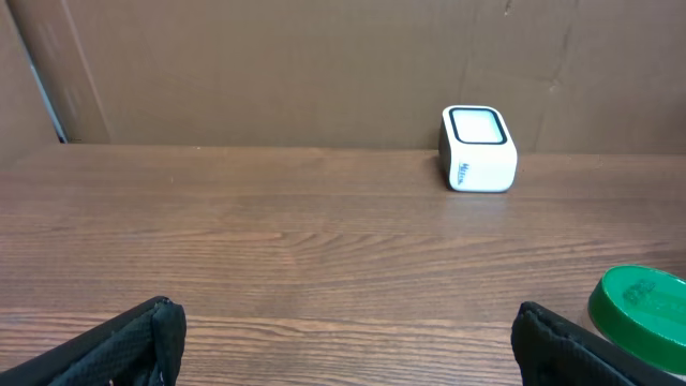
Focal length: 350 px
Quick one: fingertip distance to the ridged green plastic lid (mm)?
219 mm.
